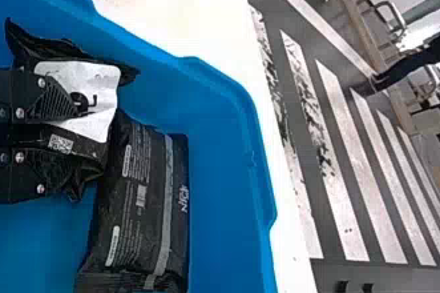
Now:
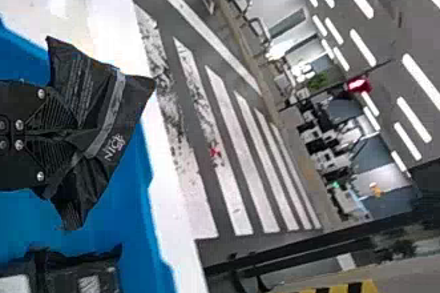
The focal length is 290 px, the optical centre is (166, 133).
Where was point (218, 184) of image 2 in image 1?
[326, 196]
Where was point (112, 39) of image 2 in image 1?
[221, 29]
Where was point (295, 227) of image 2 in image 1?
[430, 262]
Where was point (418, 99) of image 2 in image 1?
out of view
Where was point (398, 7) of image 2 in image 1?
out of view
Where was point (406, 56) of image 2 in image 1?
out of view
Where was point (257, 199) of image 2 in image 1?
[376, 219]
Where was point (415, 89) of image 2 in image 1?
out of view
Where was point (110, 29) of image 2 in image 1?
[220, 19]
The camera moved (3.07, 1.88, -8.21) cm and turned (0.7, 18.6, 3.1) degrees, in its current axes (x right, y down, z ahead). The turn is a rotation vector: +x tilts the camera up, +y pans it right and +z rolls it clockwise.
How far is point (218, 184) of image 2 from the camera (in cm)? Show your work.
Match in image 1: (326, 196)
Lens distortion: small
Without the rotation = (326, 196) rotated by (-0.7, -18.6, -3.1) degrees = (222, 187)
Parallax in x = 222 − 218 = 4 px, too small to triangulate
Estimated depth ≈ 250.5 cm
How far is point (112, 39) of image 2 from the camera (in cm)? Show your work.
Match in image 1: (221, 29)
Lens distortion: small
Without the rotation = (221, 29) rotated by (-0.7, -18.6, -3.1) degrees = (120, 33)
Parallax in x = 120 − 112 = 8 px, too small to triangulate
Estimated depth ≈ 53.8 cm
